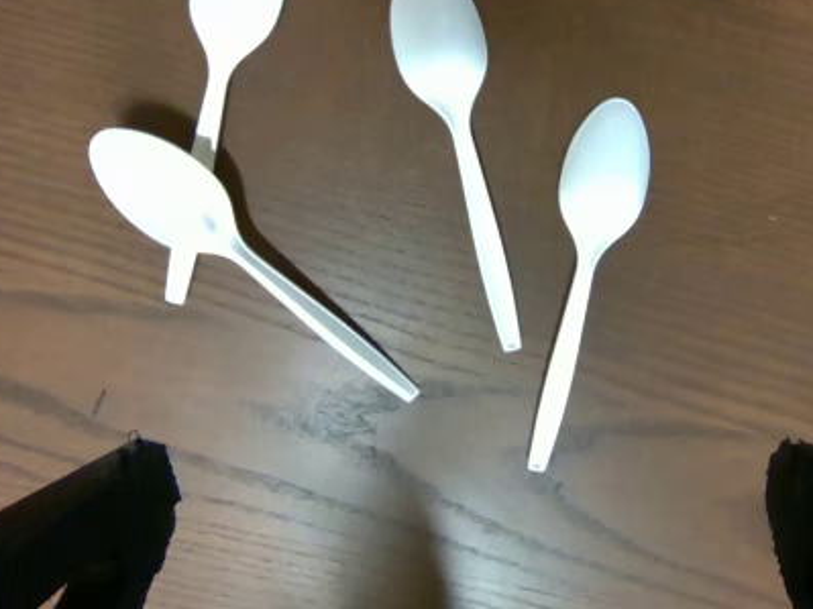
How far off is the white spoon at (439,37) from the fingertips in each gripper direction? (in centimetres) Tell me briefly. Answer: 0.9 centimetres left, 3.0 centimetres up and 20.5 centimetres forward, relative to the hand.
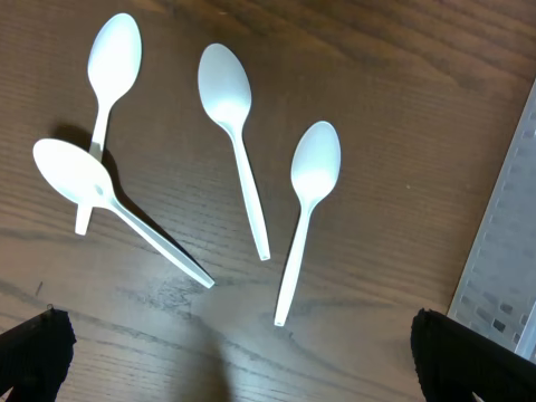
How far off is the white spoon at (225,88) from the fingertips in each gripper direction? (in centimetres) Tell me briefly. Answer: 0.9 centimetres left, 3.0 centimetres up and 20.4 centimetres forward, relative to the hand.
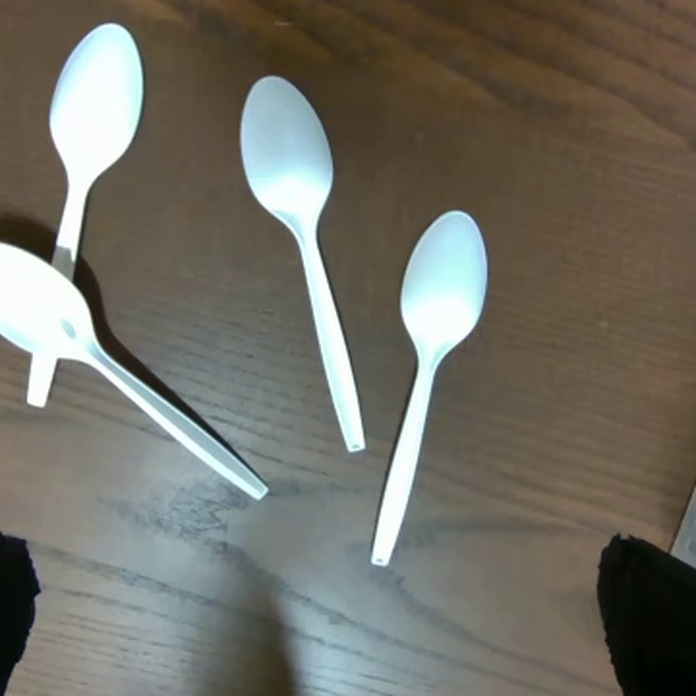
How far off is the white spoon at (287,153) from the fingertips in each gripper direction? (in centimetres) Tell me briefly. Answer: 0.9 centimetres left, 3.0 centimetres up and 20.4 centimetres forward, relative to the hand.
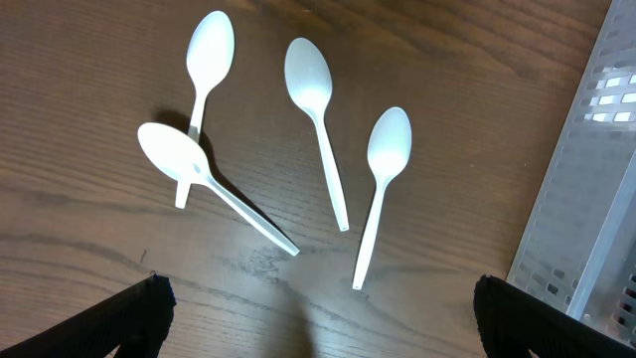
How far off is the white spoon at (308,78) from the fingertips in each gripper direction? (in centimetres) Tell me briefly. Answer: 0.9 centimetres left, 3.0 centimetres up and 20.5 centimetres forward, relative to the hand.
